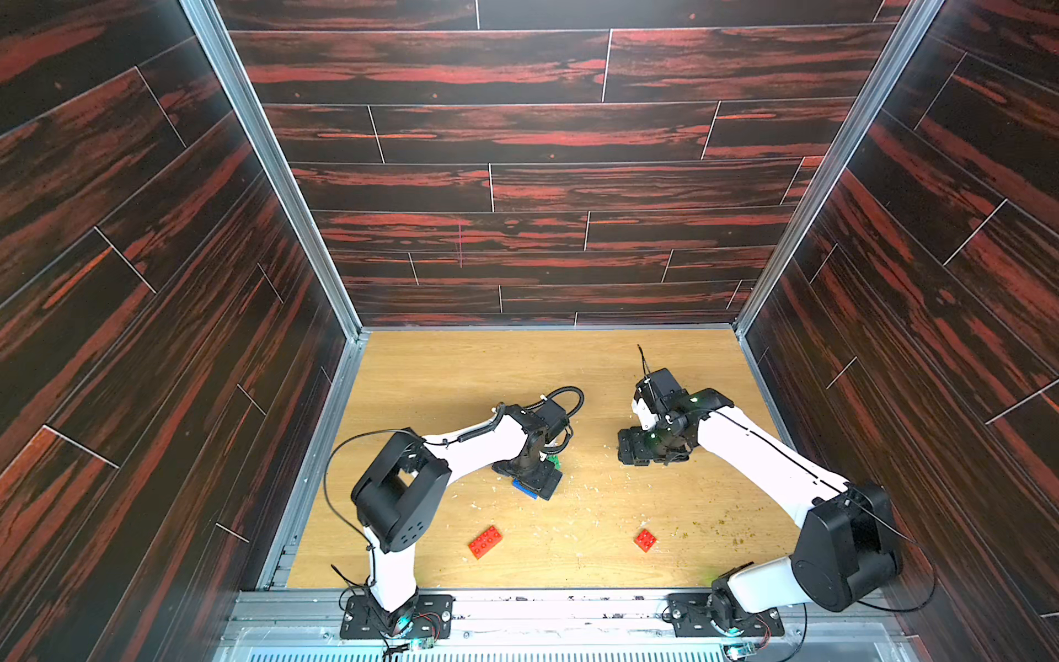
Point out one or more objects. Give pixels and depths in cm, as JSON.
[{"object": "red lego brick", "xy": [487, 540], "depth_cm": 82.9}, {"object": "red small lego brick", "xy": [646, 540], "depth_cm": 82.6}]
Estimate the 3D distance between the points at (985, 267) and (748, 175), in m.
0.450
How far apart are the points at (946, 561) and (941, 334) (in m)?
0.366
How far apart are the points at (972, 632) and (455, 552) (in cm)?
85.3
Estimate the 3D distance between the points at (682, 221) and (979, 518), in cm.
74.9
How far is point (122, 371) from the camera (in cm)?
55.6
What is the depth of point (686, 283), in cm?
113.1
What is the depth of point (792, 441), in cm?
103.3
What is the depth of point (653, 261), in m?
1.063
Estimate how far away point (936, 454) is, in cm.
66.2
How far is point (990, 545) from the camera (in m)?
0.589
